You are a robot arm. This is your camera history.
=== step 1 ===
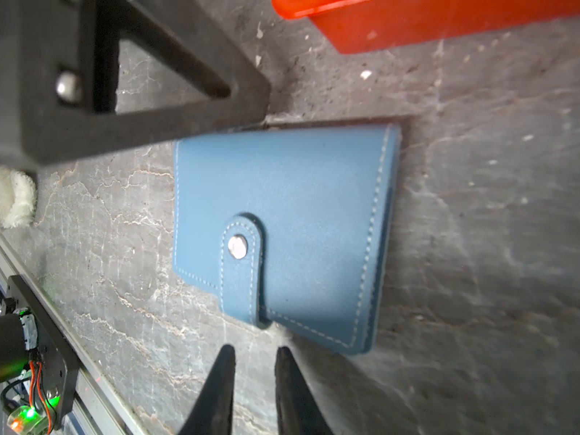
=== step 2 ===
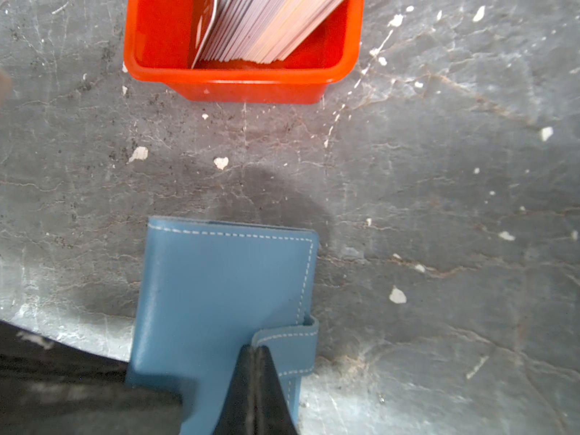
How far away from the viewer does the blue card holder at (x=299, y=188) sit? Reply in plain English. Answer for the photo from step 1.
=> Along the camera's viewing axis, the blue card holder at (x=299, y=188) is 8.9 cm out.
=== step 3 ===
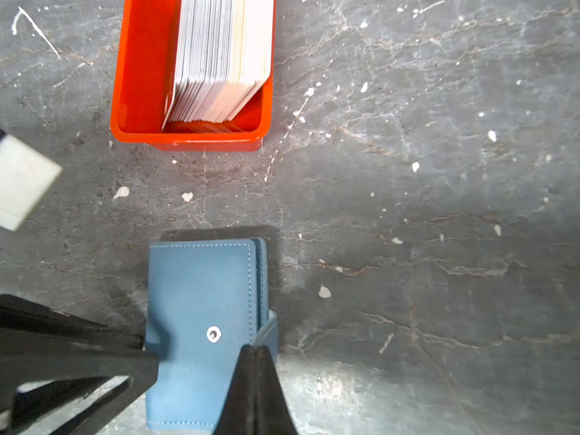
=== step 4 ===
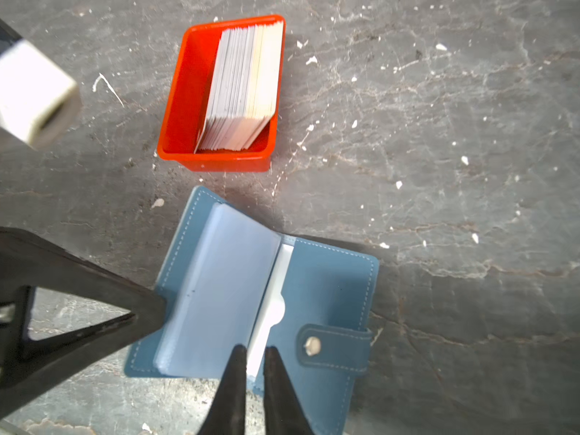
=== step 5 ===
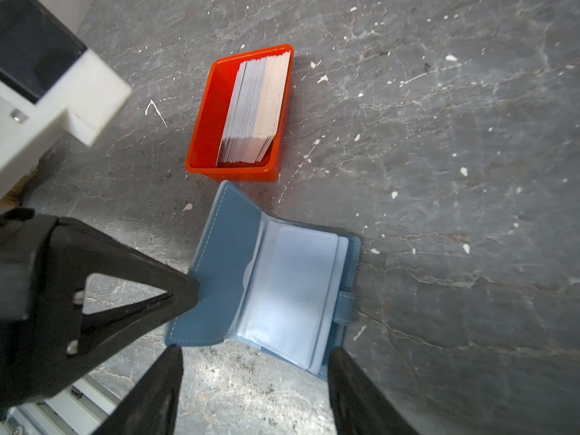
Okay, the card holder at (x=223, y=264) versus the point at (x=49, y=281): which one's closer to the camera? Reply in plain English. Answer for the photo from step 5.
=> The card holder at (x=223, y=264) and the point at (x=49, y=281) differ in depth, and the closer of them is the point at (x=49, y=281).
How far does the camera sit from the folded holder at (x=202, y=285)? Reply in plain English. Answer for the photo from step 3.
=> The folded holder at (x=202, y=285) sits 14.1 cm from the camera.
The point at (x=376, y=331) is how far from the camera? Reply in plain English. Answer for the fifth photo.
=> The distance between the lens and the point at (x=376, y=331) is 19.0 cm.
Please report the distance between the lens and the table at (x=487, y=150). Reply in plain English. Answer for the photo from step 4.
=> Looking through the camera, the table at (x=487, y=150) is about 20.8 cm away.
